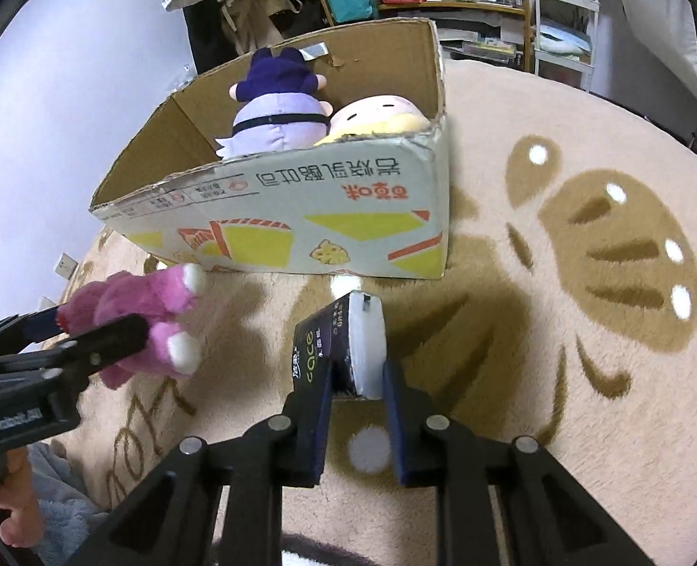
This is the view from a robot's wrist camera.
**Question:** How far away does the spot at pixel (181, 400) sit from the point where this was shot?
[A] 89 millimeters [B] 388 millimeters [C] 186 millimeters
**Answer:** C

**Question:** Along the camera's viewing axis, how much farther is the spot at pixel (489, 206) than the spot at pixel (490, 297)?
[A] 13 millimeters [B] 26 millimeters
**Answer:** B

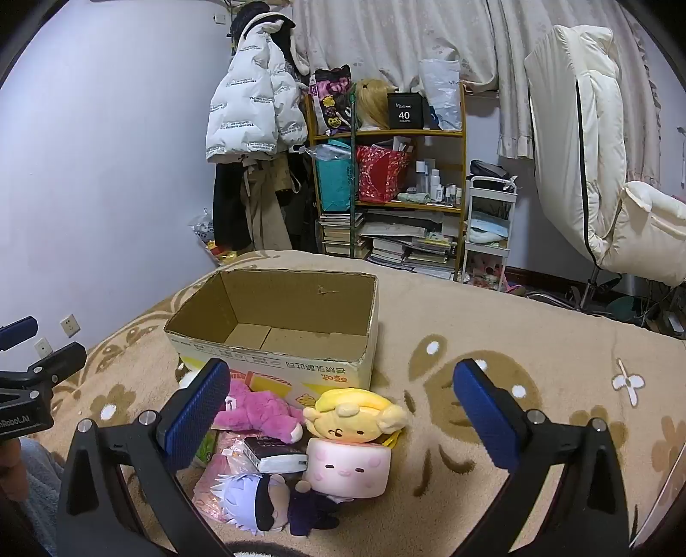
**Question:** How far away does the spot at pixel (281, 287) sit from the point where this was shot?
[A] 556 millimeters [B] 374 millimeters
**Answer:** B

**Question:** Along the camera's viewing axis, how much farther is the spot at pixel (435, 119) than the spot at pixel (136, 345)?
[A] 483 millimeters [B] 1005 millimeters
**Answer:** A

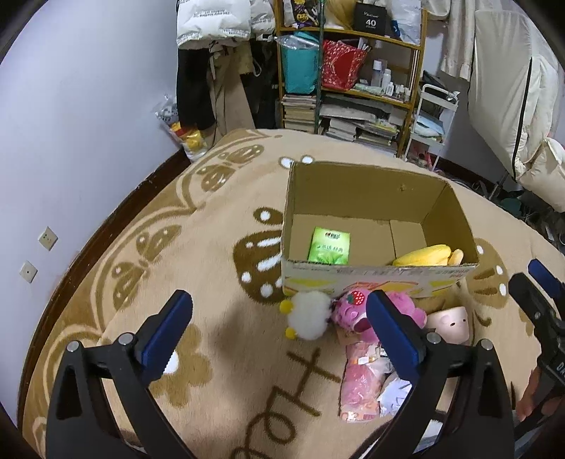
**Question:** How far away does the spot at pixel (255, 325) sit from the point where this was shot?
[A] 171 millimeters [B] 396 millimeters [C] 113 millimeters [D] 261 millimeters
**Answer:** D

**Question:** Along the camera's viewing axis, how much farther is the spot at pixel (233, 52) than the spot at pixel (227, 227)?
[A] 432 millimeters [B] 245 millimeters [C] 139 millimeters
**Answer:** A

